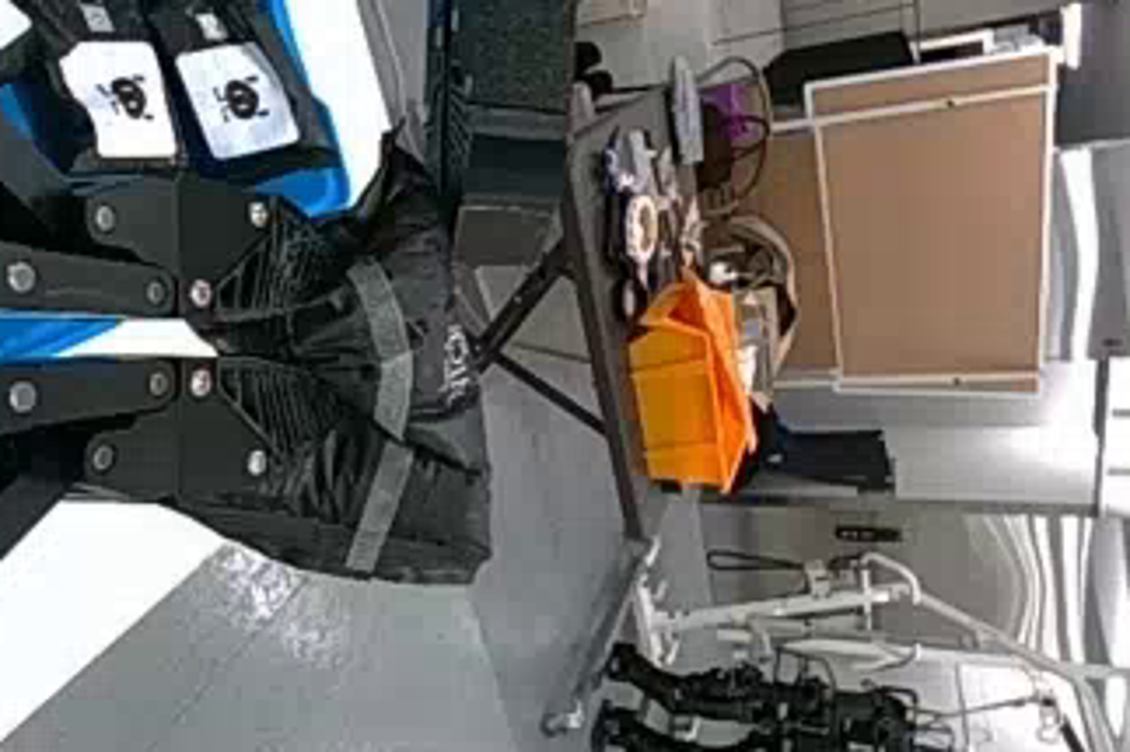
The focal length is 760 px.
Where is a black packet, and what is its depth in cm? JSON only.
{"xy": [253, 124], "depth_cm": 49.3}
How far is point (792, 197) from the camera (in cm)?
333.5
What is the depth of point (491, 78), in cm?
17.7
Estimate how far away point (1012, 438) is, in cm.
445.2
